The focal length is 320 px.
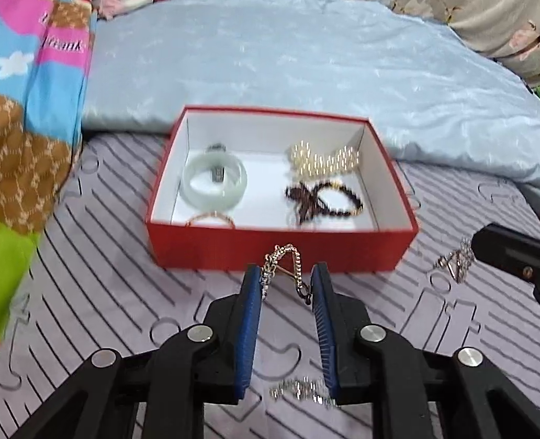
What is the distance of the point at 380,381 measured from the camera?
65mm

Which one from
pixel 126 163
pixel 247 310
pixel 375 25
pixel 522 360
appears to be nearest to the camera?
pixel 247 310

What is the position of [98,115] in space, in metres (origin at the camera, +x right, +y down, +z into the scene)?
(-0.233, -0.133, 0.372)

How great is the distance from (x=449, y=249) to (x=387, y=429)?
13.07 inches

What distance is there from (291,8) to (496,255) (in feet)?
3.110

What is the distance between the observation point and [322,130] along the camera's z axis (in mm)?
383

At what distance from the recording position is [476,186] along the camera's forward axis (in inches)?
16.16

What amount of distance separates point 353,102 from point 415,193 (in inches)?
6.91

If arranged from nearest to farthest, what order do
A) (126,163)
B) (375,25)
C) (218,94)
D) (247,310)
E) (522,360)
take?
(247,310)
(522,360)
(126,163)
(218,94)
(375,25)

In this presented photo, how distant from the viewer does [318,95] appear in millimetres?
459

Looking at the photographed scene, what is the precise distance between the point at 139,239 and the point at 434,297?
0.295 meters

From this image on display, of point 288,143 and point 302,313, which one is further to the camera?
point 288,143

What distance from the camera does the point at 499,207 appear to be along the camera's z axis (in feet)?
1.253

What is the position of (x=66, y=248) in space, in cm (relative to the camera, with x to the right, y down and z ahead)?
(-20.2, 3.3, 27.3)

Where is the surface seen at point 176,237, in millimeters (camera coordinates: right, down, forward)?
(-74, 15, 247)

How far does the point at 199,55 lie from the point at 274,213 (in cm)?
35.0

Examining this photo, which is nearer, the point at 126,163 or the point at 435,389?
the point at 435,389

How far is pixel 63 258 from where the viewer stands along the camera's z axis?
26.5 cm

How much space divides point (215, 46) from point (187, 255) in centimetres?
44.9

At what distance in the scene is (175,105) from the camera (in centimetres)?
39.4

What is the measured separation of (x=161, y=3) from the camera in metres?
0.746

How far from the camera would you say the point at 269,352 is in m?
0.244

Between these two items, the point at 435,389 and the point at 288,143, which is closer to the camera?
the point at 435,389
